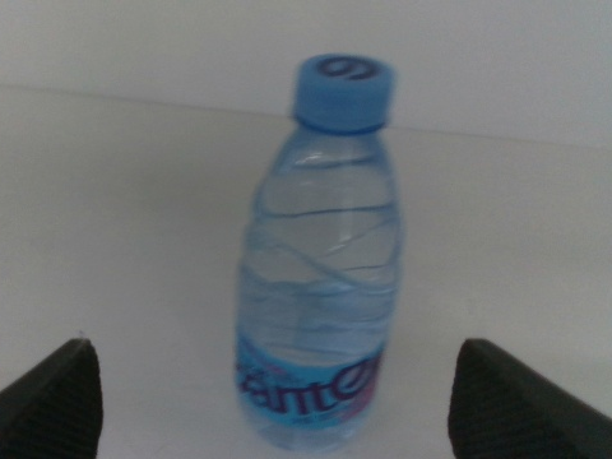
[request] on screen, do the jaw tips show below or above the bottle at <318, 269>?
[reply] below
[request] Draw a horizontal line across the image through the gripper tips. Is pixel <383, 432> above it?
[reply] no
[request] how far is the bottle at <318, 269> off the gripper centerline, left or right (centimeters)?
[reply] 1.9 to the right
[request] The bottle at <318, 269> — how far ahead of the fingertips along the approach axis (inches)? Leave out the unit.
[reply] 3.6
